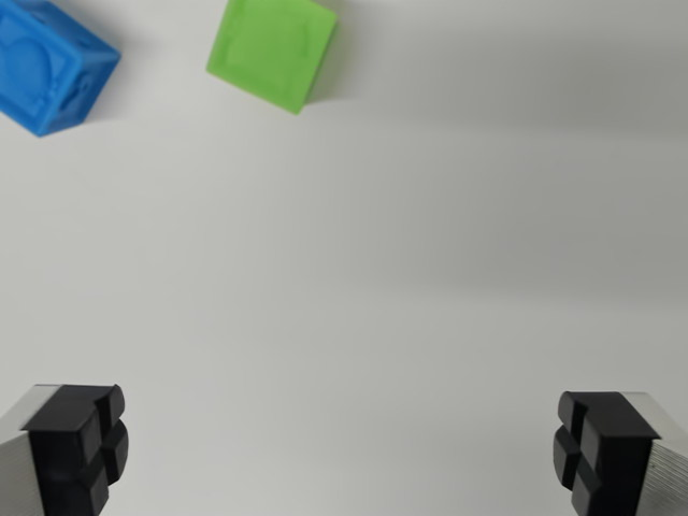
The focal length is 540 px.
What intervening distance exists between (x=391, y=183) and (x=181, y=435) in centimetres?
26.0

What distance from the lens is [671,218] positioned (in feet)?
1.228

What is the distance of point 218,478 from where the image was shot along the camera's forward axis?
45.0 centimetres

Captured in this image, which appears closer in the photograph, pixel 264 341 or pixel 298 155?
pixel 298 155

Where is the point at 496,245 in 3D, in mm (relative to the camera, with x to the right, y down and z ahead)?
(100, -10, 380)

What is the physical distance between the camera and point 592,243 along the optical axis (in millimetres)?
380

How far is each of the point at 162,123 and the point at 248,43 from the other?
0.097 m

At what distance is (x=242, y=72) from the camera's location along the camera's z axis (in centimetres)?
28.9

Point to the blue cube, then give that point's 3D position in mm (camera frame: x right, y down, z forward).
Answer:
(49, 63), at (-159, -103, 288)

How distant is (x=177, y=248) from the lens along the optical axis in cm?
37.9

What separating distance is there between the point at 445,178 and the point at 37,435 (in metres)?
0.308

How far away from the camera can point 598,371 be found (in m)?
0.417

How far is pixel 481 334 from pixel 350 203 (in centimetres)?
13.9

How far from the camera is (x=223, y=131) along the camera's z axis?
351 mm

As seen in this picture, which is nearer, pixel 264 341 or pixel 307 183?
pixel 307 183

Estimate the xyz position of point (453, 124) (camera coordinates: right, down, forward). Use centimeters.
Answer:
(6.4, -8.7, 35.1)

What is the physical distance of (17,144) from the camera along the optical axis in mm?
353

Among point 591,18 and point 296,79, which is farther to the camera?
point 591,18
